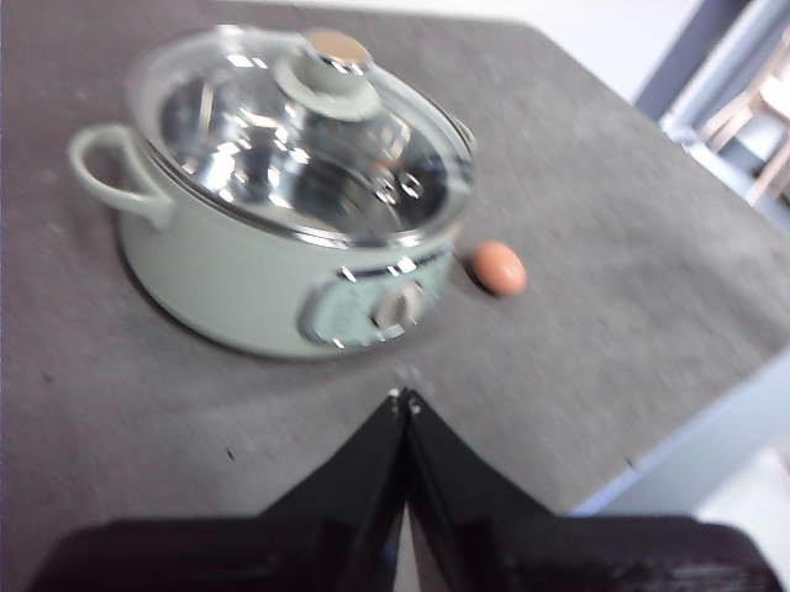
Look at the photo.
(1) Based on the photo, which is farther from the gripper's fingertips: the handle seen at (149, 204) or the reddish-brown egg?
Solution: reddish-brown egg
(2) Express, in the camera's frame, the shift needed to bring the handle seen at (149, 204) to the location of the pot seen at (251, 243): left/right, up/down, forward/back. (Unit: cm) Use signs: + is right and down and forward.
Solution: [5.6, 2.2, 0.0]
